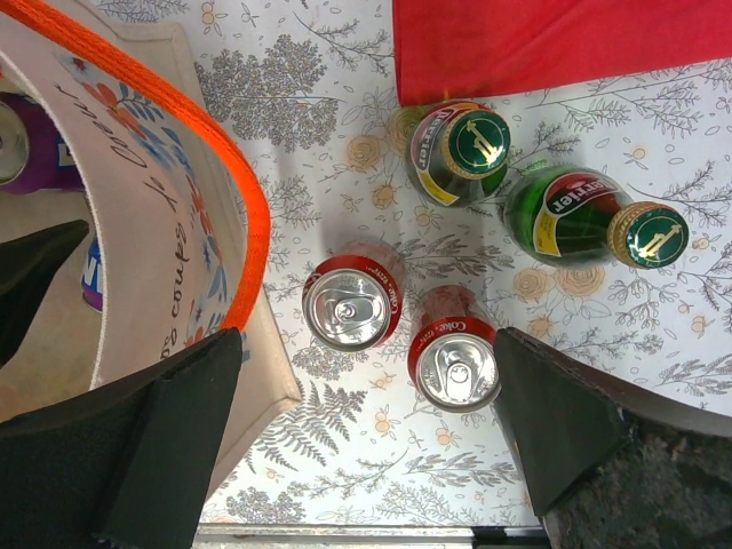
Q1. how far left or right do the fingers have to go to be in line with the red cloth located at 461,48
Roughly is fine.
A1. right by 0.07 m

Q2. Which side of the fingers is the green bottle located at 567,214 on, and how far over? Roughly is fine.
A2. right by 0.11 m

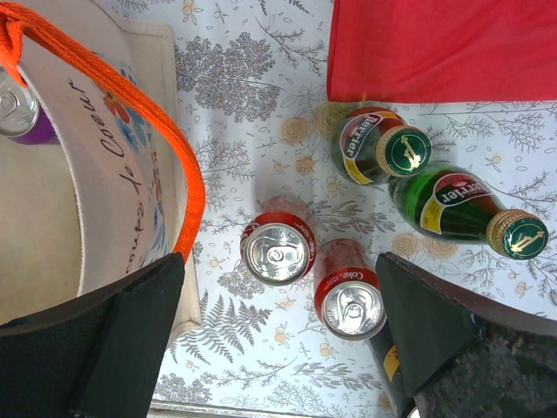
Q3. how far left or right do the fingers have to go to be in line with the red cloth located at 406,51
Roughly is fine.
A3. right by 0.12 m

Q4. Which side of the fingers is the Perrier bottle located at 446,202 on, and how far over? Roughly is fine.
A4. right by 0.12 m

